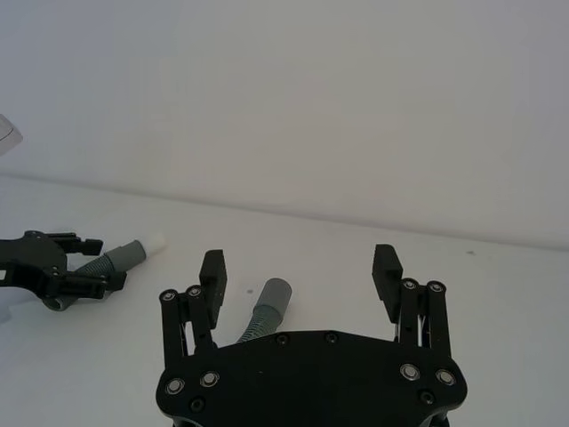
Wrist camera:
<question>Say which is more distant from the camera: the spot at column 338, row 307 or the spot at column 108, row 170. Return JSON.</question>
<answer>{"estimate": "spot at column 108, row 170"}</answer>
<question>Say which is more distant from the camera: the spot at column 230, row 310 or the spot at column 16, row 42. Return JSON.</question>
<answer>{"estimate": "spot at column 16, row 42"}</answer>
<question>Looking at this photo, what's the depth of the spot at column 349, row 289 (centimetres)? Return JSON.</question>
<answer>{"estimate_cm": 38.6}</answer>
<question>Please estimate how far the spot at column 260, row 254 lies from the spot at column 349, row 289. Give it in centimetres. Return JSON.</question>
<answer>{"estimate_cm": 11.6}</answer>
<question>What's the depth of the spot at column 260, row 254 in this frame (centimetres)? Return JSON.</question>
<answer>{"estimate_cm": 43.0}</answer>
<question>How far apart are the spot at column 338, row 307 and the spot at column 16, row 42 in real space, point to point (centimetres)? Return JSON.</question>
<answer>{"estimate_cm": 53.3}</answer>
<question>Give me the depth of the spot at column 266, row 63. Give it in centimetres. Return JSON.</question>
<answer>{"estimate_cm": 40.8}</answer>
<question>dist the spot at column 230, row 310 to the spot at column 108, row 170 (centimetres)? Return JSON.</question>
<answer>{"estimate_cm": 33.7}</answer>
